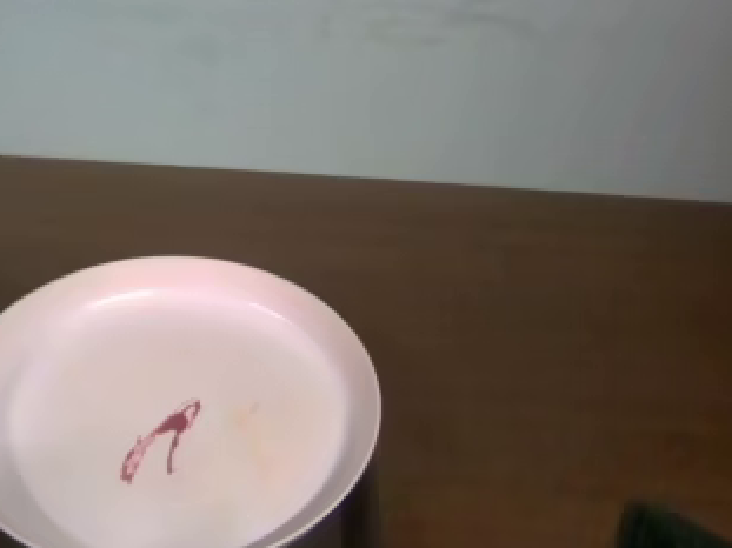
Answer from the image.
Input: Pixel column 695, row 78 from pixel column 76, row 513, distance? Use inches. Format: JSON
Output: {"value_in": 22}
Input: Pixel column 90, row 356 and pixel column 606, row 114: how much farther off is the second one? Use inches. Format: JSON
Output: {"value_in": 10}
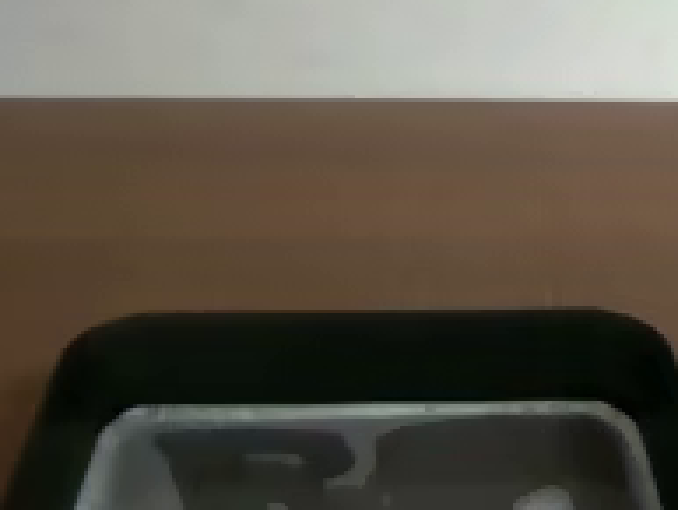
Input: Pixel column 514, row 476 from pixel column 637, row 269, distance? Use inches. Format: JSON
Output: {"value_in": 6}
Input: Pixel column 310, row 339 and pixel column 12, row 230: how much farther off is the second one? Use inches. Format: JSON
Output: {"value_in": 5}
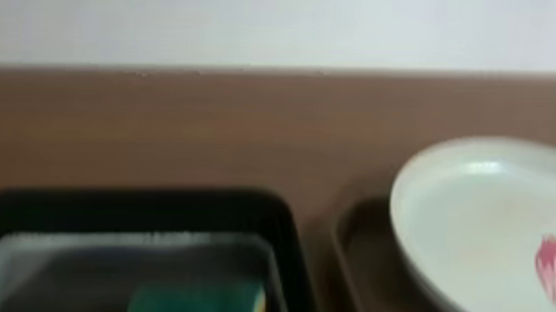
Input: Pixel column 229, row 122 from pixel column 115, row 282, distance? Use inches. Format: JSON
Output: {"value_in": 9}
Input: Pixel column 184, row 302 and pixel column 555, row 17: how much farther off is the second one? Use inches. Format: JSON
Output: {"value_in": 15}
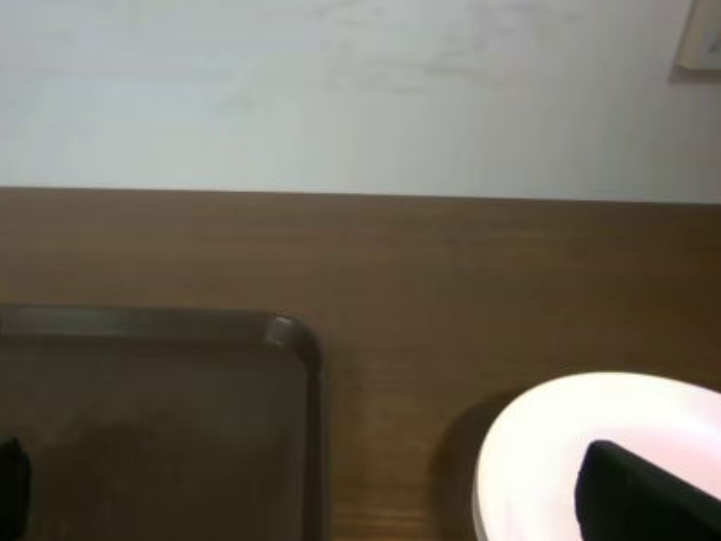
Input: Pixel column 247, row 48 from pixel column 11, row 71, distance? Use inches. Format: JSON
Output: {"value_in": 10}
